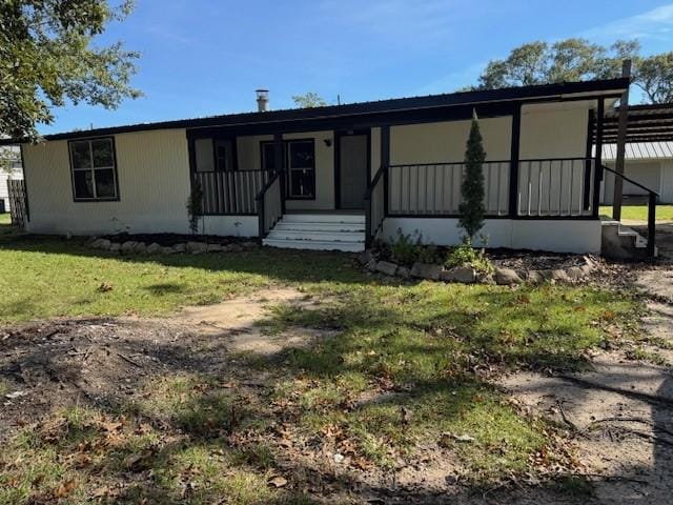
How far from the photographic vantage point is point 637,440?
273 cm

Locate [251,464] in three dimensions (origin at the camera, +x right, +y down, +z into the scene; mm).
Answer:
(-444, 1112, 2518)

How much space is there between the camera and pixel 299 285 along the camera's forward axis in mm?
6805

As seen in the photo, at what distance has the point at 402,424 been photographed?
2896 mm

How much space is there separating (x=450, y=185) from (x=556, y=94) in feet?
9.35

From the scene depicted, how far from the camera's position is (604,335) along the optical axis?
14.6ft

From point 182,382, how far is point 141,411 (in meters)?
0.46

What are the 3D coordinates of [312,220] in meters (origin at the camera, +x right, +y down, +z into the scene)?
(-0.52, -0.70, 10.45)

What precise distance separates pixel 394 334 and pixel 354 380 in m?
1.12

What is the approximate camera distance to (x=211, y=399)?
324 centimetres

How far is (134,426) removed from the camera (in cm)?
288

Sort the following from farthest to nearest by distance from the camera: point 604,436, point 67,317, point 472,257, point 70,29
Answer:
1. point 70,29
2. point 472,257
3. point 67,317
4. point 604,436

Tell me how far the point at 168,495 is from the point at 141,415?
2.88 ft

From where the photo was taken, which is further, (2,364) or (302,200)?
(302,200)

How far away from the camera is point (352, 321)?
5.04 metres

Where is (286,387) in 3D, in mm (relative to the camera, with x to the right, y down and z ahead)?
(-356, 964, 3422)

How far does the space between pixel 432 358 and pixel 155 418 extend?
2.15 meters

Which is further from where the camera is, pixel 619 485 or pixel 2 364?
pixel 2 364

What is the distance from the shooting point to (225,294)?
6.38 meters

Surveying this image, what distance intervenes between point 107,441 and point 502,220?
24.4 ft

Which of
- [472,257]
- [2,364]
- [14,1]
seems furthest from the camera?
[14,1]

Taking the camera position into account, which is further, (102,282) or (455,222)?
(455,222)

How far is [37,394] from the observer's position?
125 inches
